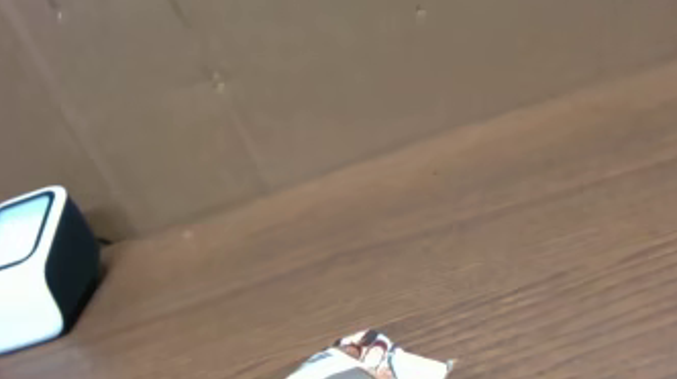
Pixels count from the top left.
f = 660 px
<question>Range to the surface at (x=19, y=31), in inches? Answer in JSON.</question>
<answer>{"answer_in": 23.7}</answer>
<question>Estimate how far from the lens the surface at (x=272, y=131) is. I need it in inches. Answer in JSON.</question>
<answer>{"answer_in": 24.8}</answer>
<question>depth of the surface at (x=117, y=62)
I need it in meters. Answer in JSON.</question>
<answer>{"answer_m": 0.608}</answer>
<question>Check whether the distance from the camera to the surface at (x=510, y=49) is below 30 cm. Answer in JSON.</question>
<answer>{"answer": false}</answer>
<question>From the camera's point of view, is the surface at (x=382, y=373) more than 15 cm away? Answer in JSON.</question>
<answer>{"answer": true}</answer>
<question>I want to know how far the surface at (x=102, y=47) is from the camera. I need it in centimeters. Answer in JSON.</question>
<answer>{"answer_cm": 60.3}</answer>
